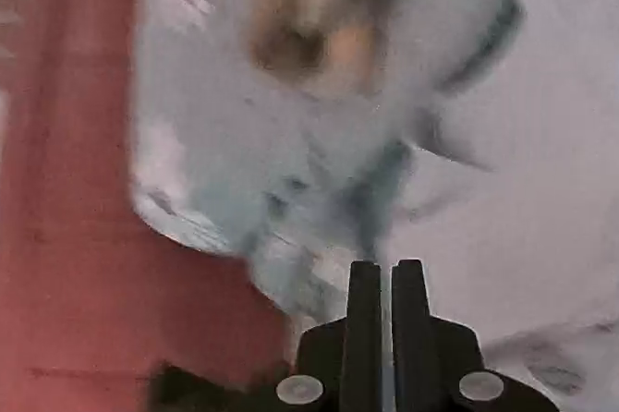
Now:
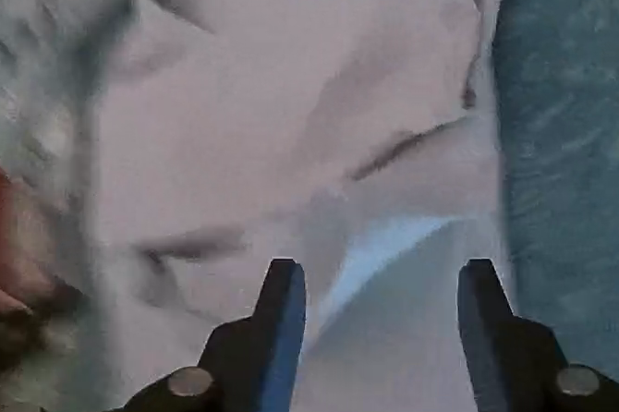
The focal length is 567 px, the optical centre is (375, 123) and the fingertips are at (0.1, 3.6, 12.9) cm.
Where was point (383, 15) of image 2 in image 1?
out of view
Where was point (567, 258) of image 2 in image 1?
out of view
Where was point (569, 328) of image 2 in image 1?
out of view
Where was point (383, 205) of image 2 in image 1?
out of view
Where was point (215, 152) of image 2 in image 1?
[519, 274]
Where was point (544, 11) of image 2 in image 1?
out of view
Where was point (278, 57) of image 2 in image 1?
[559, 189]
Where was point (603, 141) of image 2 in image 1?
out of view
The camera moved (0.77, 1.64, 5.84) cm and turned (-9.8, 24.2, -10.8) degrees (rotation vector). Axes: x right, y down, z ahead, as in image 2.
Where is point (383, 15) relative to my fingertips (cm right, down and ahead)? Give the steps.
Same point in image 1: out of view, so can't triangulate
Depth by eye ≈ 18.5 cm
Right of the camera = (x - centre x) * depth / focal length = (383 - 375) * 18.5 / 567 = 0.3 cm
Down from the camera = (y - centre y) * depth / focal length = (15 - 123) * 18.5 / 567 = -3.5 cm
From the fingertips = (right, down, depth) - fingertips = (0.3, -3.5, 18.5) - (0.1, 3.6, 12.9) = (0.2, -7.1, 5.6) cm
Between the fingers? no
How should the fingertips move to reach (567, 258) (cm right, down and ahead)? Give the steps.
Same point in image 1: out of view, so can't triangulate
Depth by eye ≈ 13.5 cm
Right of the camera ≈ 4.9 cm
Down from the camera ≈ 3.4 cm
From the fingertips = (right, down, depth) - fingertips = (4.9, 3.4, 13.5) - (0.1, 3.6, 12.9) = (4.8, -0.2, 0.6) cm
Between the fingers? maybe
